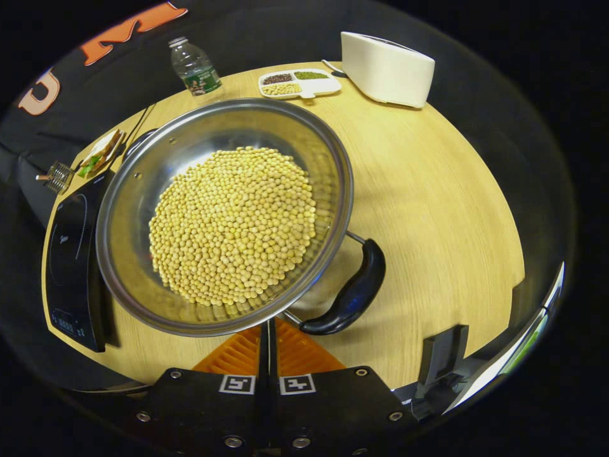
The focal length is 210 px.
Query: quick check: the point at x=114, y=313 or the point at x=295, y=341 closer to cam?
Result: The point at x=295, y=341.
Query: The point at x=436, y=207 is how far from the camera? Give it in cm. Round it.
Result: About 20 cm.
Query: Along the viewing direction, how far away is the point at x=202, y=144? Give it in cm. Round it.
Result: About 21 cm.
Query: What's the z-distance of the point at x=140, y=198 from the camera? Give it in cm. Round it.
Result: About 19 cm.
Query: Guess how far the point at x=146, y=165 is from the lens. Give it in cm. Round it.
Result: About 18 cm.
